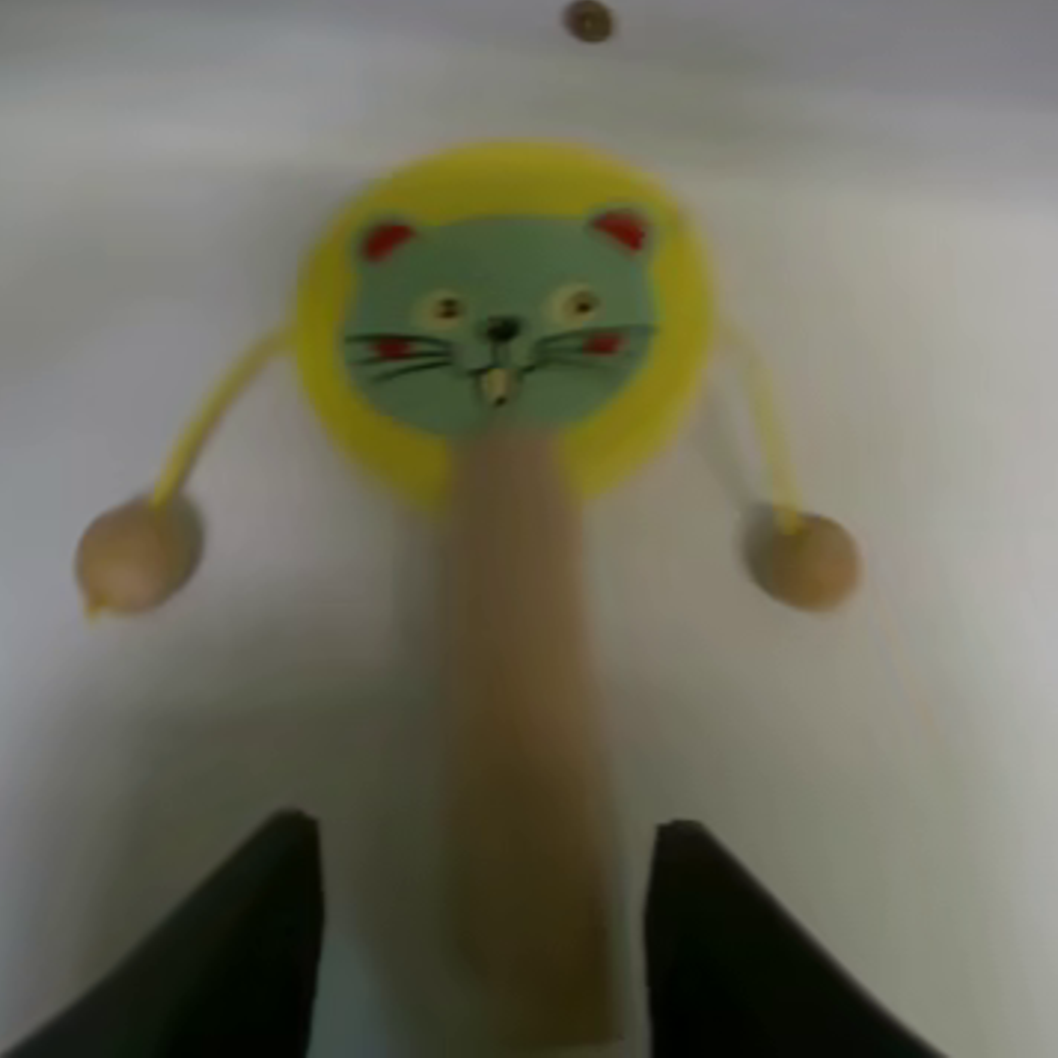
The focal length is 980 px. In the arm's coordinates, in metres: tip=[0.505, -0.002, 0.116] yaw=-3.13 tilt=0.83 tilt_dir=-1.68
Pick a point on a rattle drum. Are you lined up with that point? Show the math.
Rattle drum: at (503, 316)
Spot straight below the gripper: (484, 831)
Error right in the image ≈ 0.001 m
Error up in the image ≈ 0.062 m
Image right, in the arm's axes = (cos(yaw), sin(yaw)) = (cos(-3.13), sin(-3.13)) = (-1.000, -0.012)
Image up, in the arm's axes = (-sin(yaw), cos(yaw)) = (0.012, -1.000)
Move = error right × image right + error up × image up = 0.001 × (-1.000, -0.012) + 0.062 × (0.012, -1.000) = (0.000, -0.062) m
New position = tip + move = (0.505, -0.002) + (0.000, -0.062) = (0.505, -0.064) m
Distance to move = √(0.000² + (-0.062)²) = 0.062 m
Lined up (within 0.02 m)? 0.062 ≥ 0.02, so no
